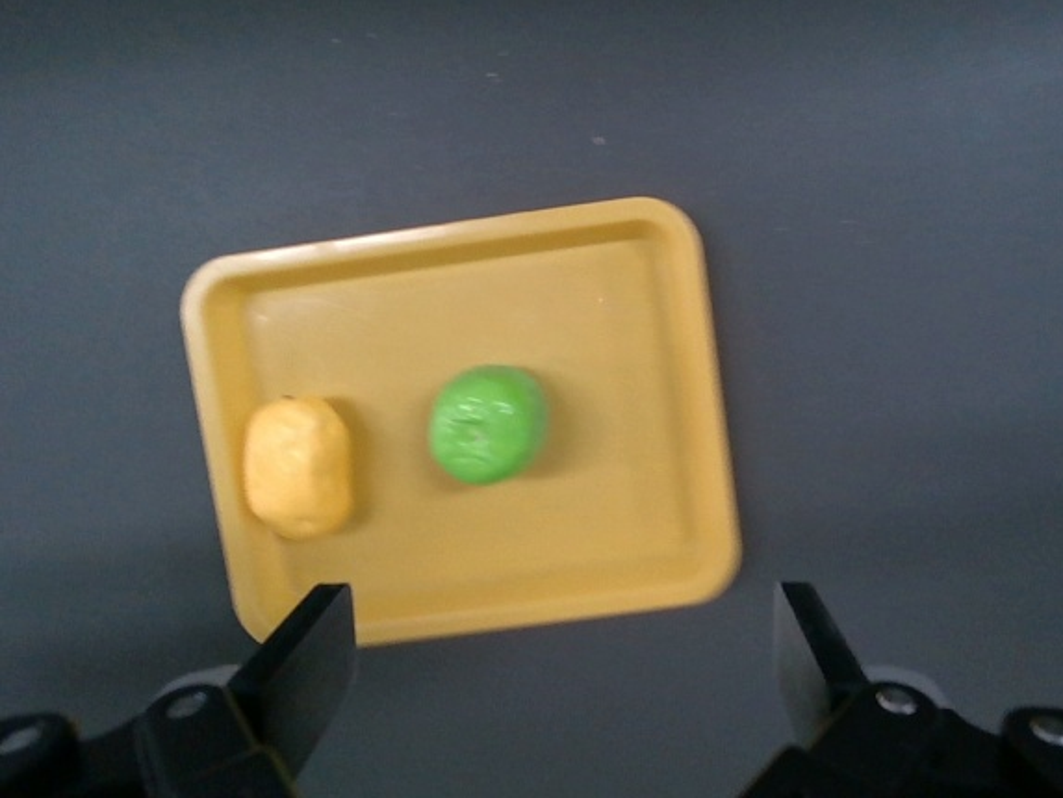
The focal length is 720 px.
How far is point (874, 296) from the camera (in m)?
0.48
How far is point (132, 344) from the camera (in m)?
0.48
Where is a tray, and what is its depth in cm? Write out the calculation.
Location: (633, 279)
Edge pixels: (208, 463), (721, 393)
Span in pixels = sqrt((721 - 208)^2 + (463 - 393)^2) = 518 px
Actual span: about 33.5 cm
Depth = focal length * actual span / span in pixels = 720 * 33.5 / 518 = 46.6 cm
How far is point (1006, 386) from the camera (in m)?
0.48
